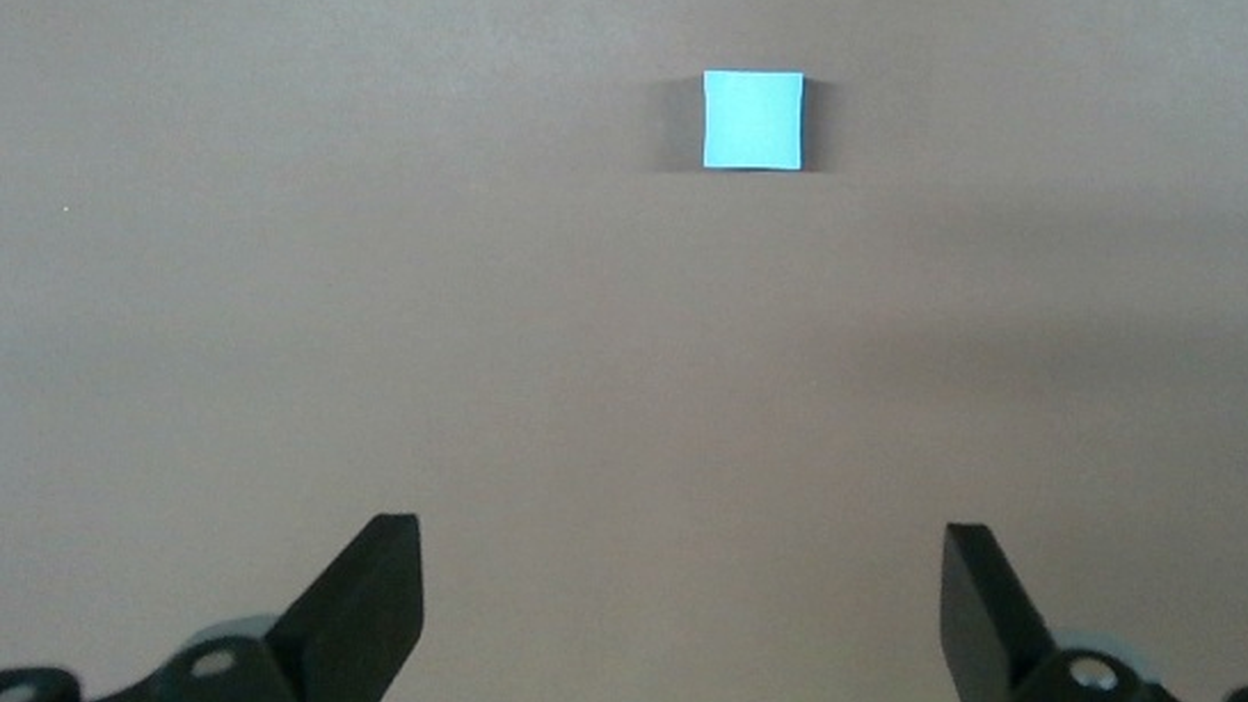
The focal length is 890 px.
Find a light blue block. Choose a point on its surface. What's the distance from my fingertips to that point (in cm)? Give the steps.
Where the fingertips would meet: at (682, 573), depth: about 16.4 cm
Light blue block: at (755, 108), depth: about 54.7 cm
Forward = object depth - fingertip depth = 54.7 - 16.4 = 38.3 cm
Right of the fingertips: about 2.1 cm
Down from the fingertips: about -14.2 cm
Straight-line distance = sqrt(forward^2 + right^2 + down^2) = sqrt(38.3^2 + 2.1^2 + (-14.2)^2) = 40.9 cm
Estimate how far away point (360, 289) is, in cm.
63.1
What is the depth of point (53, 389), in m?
0.647
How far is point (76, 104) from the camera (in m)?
0.618
